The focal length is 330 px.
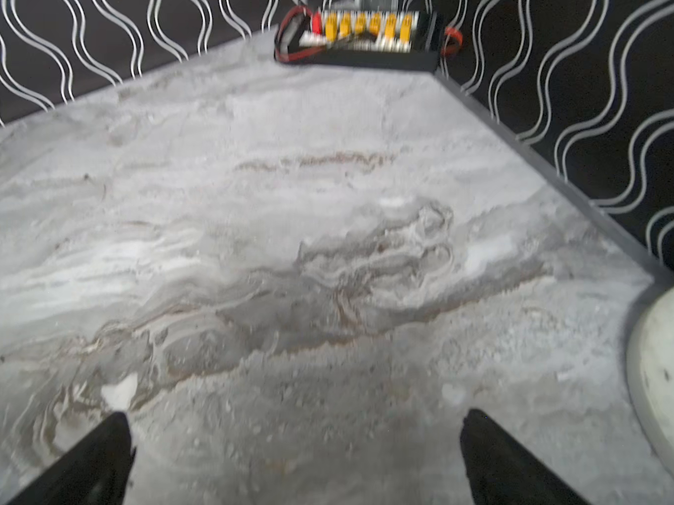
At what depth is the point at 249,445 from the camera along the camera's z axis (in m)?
0.159

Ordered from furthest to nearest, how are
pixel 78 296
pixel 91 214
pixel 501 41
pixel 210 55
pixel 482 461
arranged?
pixel 210 55 → pixel 501 41 → pixel 91 214 → pixel 78 296 → pixel 482 461

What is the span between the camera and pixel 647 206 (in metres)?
0.213

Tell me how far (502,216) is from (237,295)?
6.80 inches

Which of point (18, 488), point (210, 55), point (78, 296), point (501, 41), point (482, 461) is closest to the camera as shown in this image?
point (482, 461)

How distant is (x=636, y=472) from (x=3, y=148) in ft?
1.651

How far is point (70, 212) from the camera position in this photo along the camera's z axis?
238mm

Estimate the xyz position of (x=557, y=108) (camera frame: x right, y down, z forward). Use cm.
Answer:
(15.2, -9.4, 24.9)

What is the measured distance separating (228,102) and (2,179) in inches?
8.34

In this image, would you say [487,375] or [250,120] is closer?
[487,375]

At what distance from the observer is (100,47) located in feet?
1.088

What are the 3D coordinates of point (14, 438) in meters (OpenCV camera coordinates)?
(-0.170, 0.092, 0.160)

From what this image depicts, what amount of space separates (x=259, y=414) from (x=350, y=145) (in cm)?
18.8

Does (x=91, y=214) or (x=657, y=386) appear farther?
(x=91, y=214)

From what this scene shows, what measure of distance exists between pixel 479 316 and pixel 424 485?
0.081 m

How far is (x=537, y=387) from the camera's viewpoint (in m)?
0.170

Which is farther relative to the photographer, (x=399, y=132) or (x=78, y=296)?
(x=399, y=132)

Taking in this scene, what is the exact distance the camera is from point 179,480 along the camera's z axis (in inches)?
5.99

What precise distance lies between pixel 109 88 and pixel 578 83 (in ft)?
1.391

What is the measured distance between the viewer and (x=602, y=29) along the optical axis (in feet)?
0.719

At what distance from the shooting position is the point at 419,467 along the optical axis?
6.07 inches

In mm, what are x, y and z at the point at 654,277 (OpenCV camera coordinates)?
(170, 12, 201)

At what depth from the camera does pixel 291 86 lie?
12.27 inches
